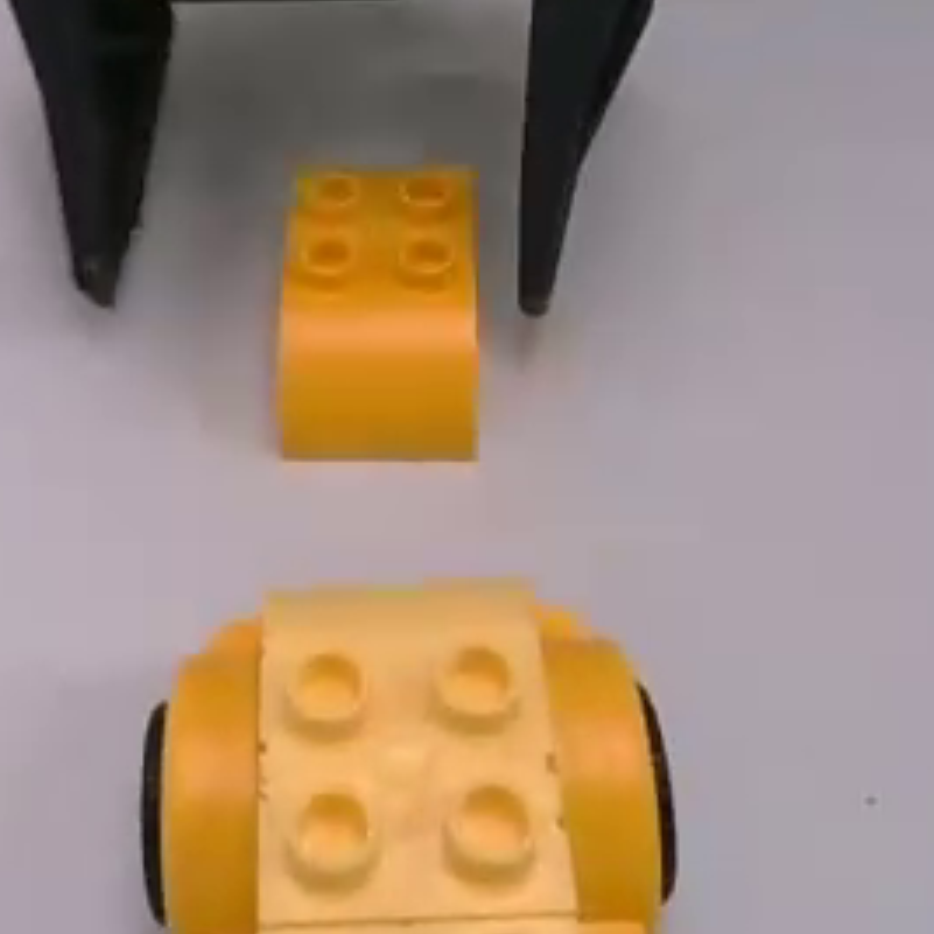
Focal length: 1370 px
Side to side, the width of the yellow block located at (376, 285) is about 0.030 m.
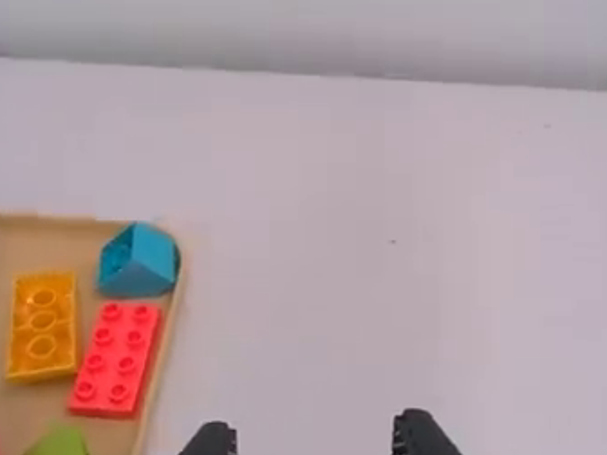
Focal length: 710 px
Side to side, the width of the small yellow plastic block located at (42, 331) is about 0.033 m.
